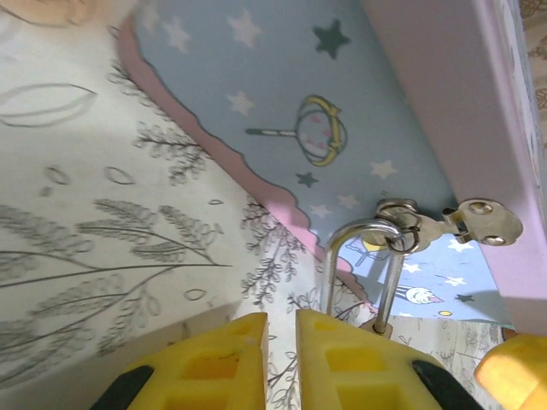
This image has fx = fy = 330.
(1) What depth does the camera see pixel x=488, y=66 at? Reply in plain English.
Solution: It's about 0.053 m away.
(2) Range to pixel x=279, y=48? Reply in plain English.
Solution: It's roughly 0.067 m from the lens.
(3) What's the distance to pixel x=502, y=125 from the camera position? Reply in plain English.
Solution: I'd estimate 0.060 m.
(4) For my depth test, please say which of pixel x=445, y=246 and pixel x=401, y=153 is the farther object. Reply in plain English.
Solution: Pixel x=445, y=246 is the farther one.
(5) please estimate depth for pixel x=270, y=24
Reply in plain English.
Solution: Its depth is about 0.063 m.
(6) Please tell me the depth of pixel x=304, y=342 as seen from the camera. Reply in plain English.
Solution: It's roughly 0.072 m from the lens.
